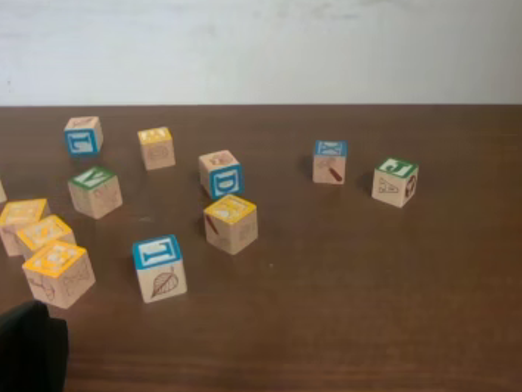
**Question:** Relative to the blue-edged cube at pixel (83, 127), does the block at pixel (159, 260) belong to the foreground or the background of the shot? Return JSON.
**Answer:** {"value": "the foreground"}

**Question:** Would turning the camera left reduce the error in centring the block at pixel (159, 260)? Return JSON.
**Answer:** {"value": "yes"}

**Question:** At a constant speed, which of the blue-edged cube at pixel (83, 127) or the block at pixel (159, 260) would the camera reach later if heading straight for it? Return JSON.
**Answer:** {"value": "the blue-edged cube"}

